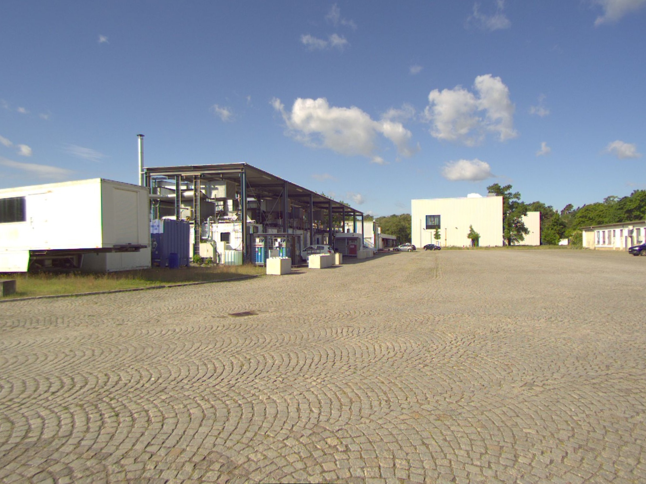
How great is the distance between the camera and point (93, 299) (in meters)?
10.7

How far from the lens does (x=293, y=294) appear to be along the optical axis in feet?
39.3

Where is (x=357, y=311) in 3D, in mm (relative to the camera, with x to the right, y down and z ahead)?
(724, 1404, 8410)

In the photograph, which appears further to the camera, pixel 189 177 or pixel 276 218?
pixel 276 218

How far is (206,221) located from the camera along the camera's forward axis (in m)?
28.0

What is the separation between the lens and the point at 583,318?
764 cm

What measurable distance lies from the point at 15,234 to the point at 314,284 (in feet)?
39.9

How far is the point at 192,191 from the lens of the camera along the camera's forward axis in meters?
28.2

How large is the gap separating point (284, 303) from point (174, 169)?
21.7 metres

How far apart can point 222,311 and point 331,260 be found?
70.0ft

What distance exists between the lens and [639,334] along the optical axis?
6.46 m

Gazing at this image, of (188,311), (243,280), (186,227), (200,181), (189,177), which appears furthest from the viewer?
(189,177)

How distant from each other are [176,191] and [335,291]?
1999 cm

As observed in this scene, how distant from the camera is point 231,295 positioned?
1167cm

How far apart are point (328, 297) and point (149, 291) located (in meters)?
5.66

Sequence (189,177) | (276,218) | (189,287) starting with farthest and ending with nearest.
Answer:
(276,218), (189,177), (189,287)

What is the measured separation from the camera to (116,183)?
580 inches

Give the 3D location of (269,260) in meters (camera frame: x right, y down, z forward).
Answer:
(-2.83, 0.94, 20.73)

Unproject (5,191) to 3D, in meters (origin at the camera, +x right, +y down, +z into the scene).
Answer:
(-12.89, -1.98, 15.43)

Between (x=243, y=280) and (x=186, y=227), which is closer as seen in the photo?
(x=243, y=280)

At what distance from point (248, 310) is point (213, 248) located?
63.9ft

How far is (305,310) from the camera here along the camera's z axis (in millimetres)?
8784

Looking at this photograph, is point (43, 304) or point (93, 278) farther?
point (93, 278)
